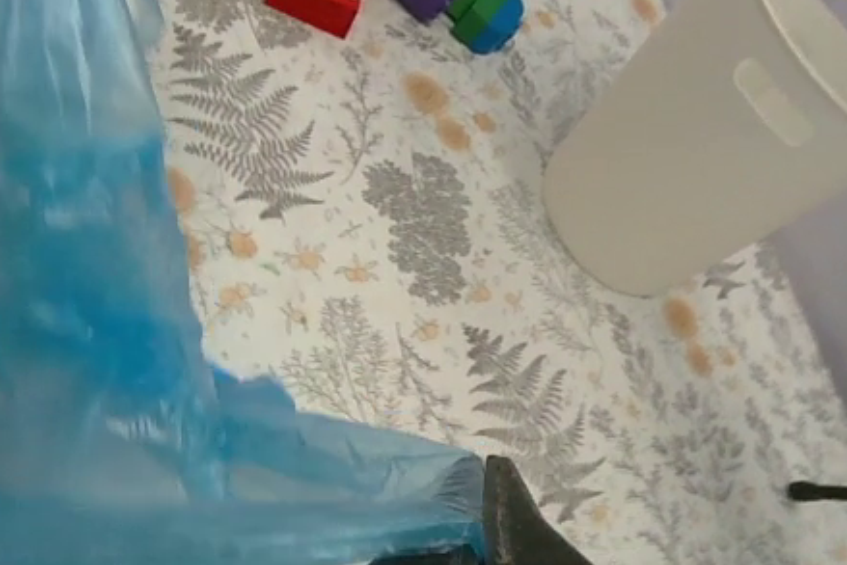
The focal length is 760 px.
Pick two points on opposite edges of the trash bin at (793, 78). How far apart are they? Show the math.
Physical size ≈ 16.0 cm
Opposite edges: (676, 12), (789, 220)
Apparent size = √((789 − 676)² + (220 − 12)²) = 237 px
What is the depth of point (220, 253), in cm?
47.2
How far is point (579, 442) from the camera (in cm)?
56.1
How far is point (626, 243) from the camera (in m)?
0.587
